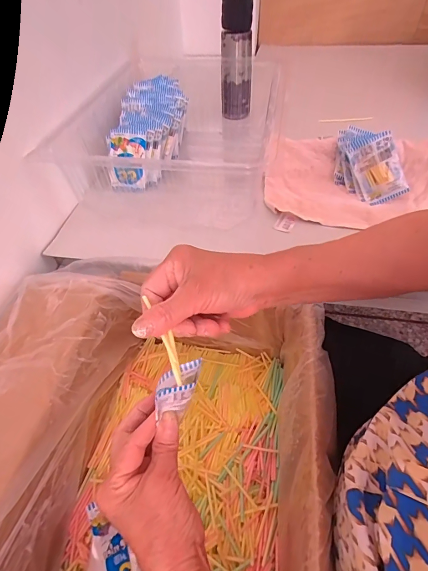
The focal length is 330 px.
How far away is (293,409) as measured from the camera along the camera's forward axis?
0.349 metres

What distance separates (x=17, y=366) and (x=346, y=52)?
137.6cm

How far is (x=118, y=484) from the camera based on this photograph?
10.23 inches

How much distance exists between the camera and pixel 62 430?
0.997 ft

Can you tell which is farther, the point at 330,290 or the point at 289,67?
the point at 289,67

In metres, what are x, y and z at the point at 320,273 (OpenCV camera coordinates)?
(0.091, -0.010, 0.283)

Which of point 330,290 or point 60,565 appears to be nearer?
point 330,290

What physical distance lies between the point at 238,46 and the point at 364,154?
39.3cm

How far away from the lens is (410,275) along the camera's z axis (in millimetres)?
291

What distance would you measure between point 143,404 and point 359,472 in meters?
0.194

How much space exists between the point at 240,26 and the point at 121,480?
33.37 inches

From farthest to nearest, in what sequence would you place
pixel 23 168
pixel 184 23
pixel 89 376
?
pixel 184 23
pixel 23 168
pixel 89 376

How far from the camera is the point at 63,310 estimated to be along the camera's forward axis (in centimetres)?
39.0

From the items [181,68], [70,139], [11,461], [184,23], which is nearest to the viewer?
[11,461]

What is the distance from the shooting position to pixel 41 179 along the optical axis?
47.5cm

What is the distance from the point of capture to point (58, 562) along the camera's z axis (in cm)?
37.5

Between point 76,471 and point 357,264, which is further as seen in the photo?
point 76,471

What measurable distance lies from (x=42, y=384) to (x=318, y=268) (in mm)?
278

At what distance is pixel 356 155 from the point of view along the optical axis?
54.7cm

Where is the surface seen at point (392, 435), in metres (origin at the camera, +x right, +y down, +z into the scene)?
(0.149, 0.125, 0.275)

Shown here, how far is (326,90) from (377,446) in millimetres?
1250

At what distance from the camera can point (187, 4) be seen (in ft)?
3.403

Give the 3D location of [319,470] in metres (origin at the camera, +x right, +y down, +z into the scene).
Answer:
(0.095, 0.166, 0.297)
